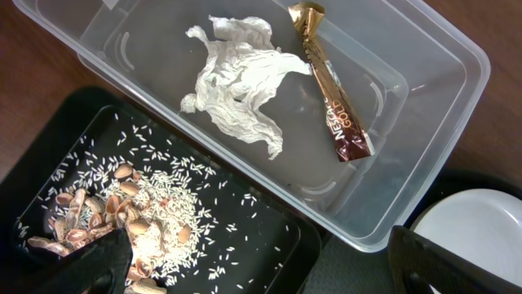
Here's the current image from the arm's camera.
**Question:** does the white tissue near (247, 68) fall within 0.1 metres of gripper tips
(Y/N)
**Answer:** N.

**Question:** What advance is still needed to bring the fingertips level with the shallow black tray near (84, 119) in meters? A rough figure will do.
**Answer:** 0.18 metres.

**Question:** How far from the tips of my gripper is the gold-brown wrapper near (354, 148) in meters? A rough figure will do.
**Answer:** 0.20 metres.

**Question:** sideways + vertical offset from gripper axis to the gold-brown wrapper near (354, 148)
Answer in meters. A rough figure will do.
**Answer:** Right 0.10 metres and down 0.05 metres.

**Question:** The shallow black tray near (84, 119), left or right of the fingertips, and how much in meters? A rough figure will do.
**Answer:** Left 0.18 metres.

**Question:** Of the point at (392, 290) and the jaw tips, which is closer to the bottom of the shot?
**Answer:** The point at (392, 290).

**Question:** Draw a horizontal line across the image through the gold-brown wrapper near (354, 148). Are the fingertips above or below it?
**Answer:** Below.

